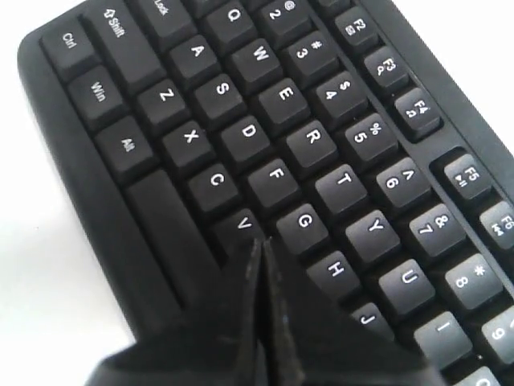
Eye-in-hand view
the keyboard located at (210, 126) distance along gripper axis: 1.6 in.
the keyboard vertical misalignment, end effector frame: Up: 1.6 in.
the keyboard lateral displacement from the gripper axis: Left: 0.7 in.
